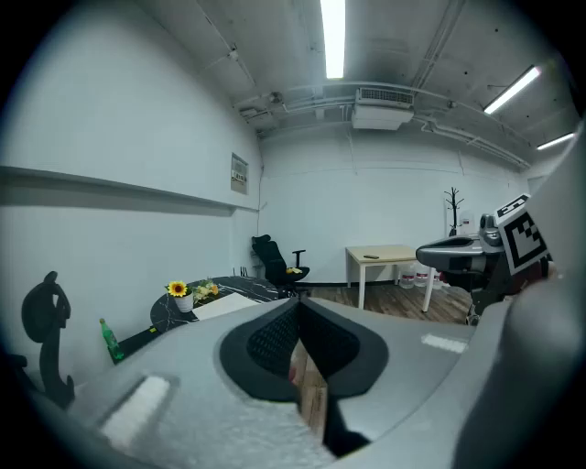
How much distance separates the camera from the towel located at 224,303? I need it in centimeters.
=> 68.1 cm.
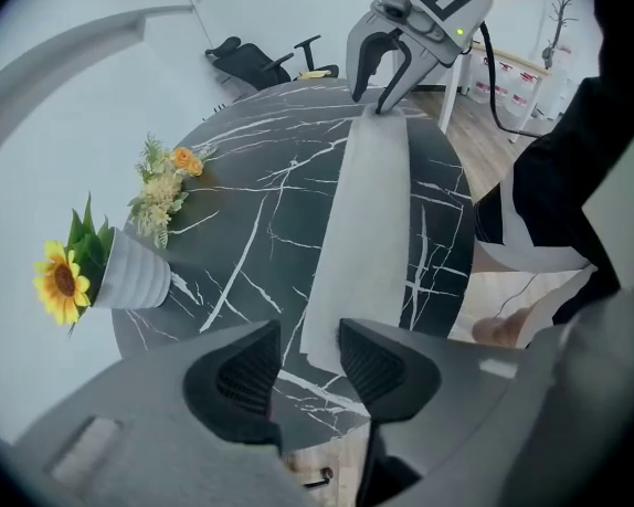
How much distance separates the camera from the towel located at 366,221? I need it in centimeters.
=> 15.2 cm.
